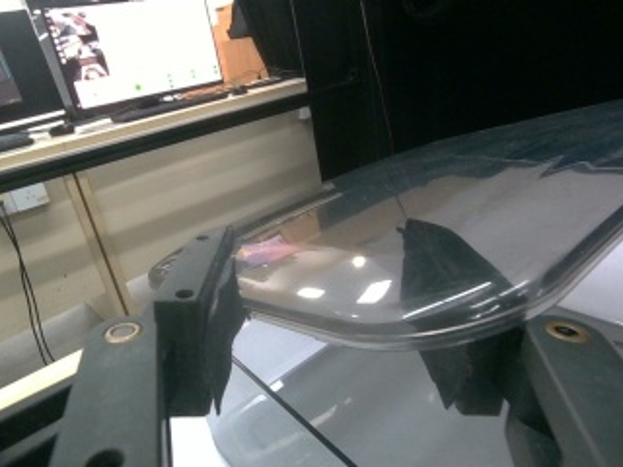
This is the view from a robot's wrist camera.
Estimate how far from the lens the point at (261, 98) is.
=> About 125.1 cm from the camera.
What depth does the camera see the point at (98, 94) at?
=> Close to 147.2 cm.
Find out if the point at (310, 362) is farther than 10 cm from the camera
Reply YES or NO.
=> YES
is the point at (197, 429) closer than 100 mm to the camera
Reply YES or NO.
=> NO
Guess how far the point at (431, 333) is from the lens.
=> Maybe 7.4 cm.
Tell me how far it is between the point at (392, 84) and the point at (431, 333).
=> I'd say 141.4 cm.
